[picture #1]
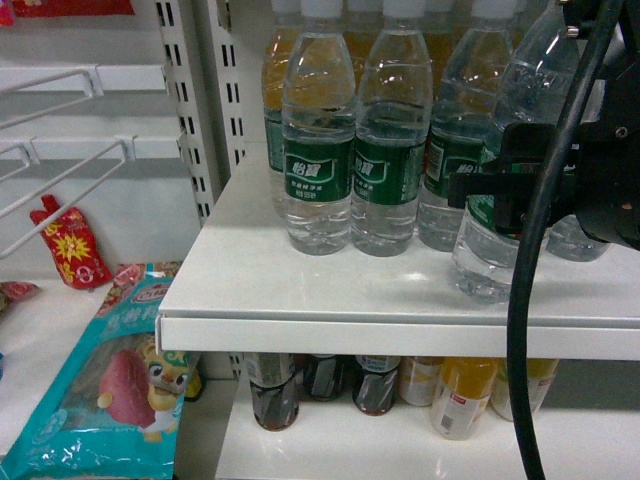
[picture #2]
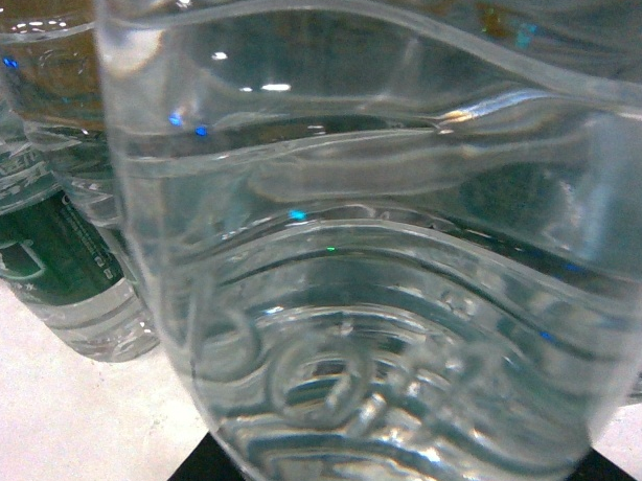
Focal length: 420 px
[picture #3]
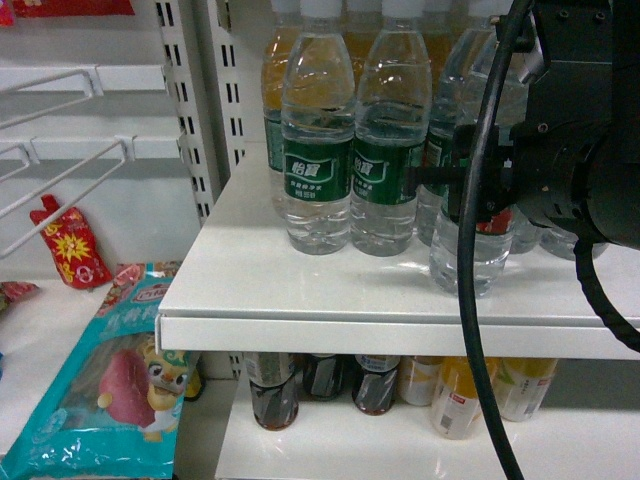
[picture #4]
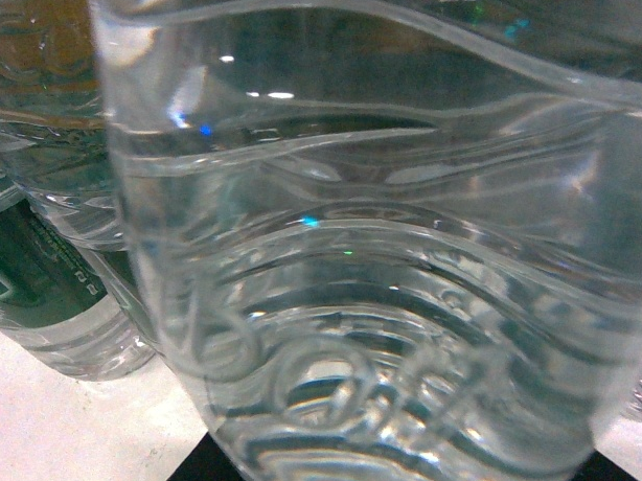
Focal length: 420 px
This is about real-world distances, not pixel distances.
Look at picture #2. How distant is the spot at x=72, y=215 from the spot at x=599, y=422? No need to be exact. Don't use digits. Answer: twenty-four centimetres
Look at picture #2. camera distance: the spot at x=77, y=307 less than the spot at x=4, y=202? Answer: no
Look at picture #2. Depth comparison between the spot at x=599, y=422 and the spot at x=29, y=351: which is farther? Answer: the spot at x=29, y=351
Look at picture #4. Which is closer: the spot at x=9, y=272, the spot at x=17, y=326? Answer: the spot at x=9, y=272
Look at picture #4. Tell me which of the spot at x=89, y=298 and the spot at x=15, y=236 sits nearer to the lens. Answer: the spot at x=15, y=236
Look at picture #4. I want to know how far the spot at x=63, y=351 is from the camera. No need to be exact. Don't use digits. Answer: eighteen centimetres
